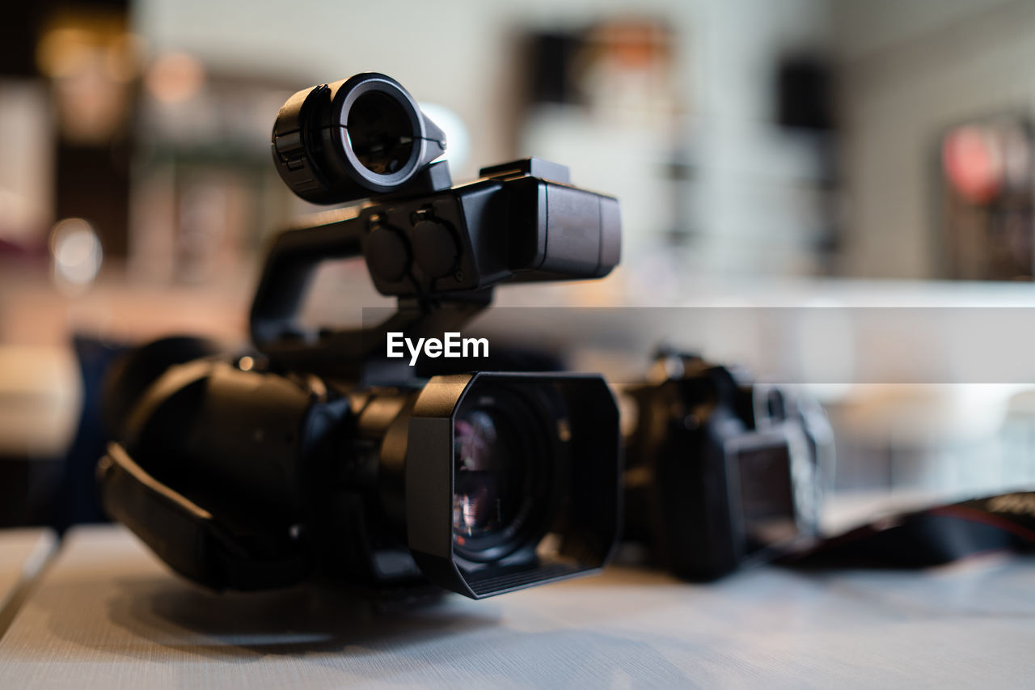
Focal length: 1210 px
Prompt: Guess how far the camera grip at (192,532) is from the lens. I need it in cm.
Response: Approximately 47 centimeters

